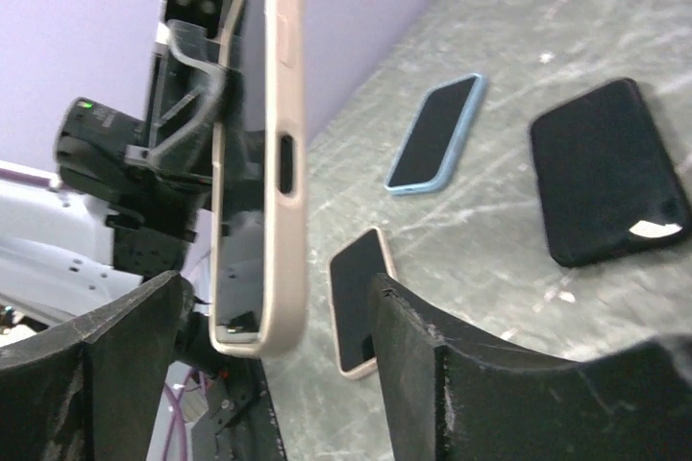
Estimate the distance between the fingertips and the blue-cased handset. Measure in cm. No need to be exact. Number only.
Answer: 36
